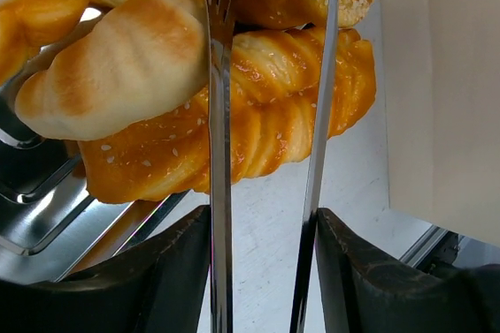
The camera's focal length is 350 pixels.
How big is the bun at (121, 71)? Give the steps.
True size ≈ 9.6 cm
Endpoints: (32, 128), (205, 19)
Size in the image = sqrt((205 - 32)^2 + (128 - 19)^2) = 204 px
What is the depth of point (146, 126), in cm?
18.7
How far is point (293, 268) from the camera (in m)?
0.357
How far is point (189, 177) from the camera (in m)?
0.209
